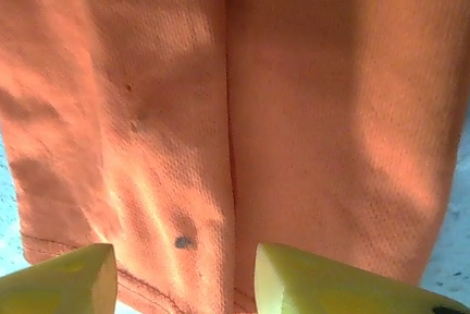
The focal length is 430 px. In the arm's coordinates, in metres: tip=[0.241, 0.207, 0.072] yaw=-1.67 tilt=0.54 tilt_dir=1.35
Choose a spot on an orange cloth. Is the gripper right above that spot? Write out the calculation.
Orange cloth: at (229, 37)
Spot straight below the gripper: (275, 154)
Error right in the image ≈ -0.017 m
Error up in the image ≈ 0.037 m
Image right, in the arm's axes = (cos(yaw), sin(yaw)) = (cos(-1.67), sin(-1.67)) = (-0.099, -0.995)
Image up, in the arm's axes = (-sin(yaw), cos(yaw)) = (0.995, -0.099)
Move = error right * image right + error up * image up = -0.017 * (-0.099, -0.995) + 0.037 * (0.995, -0.099) = (0.038, 0.013) m
Target = tip + move = (0.241, 0.207) + (0.038, 0.013) = (0.279, 0.220) m
Length of the move = sqrt(0.038^2 + 0.013^2) = 0.040 m
Lined up (within 0.02 m)? 0.040 >= 0.02, so no
